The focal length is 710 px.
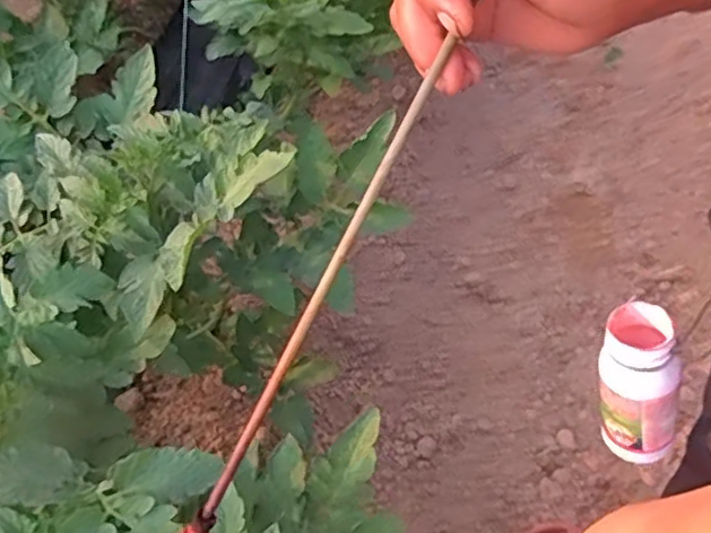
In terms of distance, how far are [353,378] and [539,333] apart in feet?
1.320

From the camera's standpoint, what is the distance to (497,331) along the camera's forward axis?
1.346m

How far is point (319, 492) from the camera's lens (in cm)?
61.8

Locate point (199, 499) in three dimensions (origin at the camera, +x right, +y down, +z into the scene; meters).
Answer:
(-0.104, 0.154, 0.483)

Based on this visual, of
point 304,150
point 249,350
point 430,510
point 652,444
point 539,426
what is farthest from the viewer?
point 539,426

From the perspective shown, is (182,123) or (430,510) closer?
(182,123)

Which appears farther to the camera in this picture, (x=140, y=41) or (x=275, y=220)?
(x=140, y=41)

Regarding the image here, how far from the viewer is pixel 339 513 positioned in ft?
2.004

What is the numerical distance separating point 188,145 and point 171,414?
489 millimetres

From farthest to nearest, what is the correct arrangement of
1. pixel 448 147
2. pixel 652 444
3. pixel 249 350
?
1. pixel 448 147
2. pixel 249 350
3. pixel 652 444

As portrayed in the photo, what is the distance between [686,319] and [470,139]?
0.575 m

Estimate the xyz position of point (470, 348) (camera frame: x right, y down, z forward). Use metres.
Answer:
(0.209, 0.146, 1.306)

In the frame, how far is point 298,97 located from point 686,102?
99.0cm

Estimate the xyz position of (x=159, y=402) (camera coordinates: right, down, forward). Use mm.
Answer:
(-294, 202, 1079)

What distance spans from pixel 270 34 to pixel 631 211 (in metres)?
0.916

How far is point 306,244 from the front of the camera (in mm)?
866

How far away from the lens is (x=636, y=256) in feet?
4.859

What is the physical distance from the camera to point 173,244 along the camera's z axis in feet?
2.079

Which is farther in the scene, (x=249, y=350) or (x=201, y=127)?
(x=249, y=350)

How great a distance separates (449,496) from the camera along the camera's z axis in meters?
1.139

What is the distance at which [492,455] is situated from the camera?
1198 millimetres

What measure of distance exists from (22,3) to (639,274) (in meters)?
1.707

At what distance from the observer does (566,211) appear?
1.565 metres
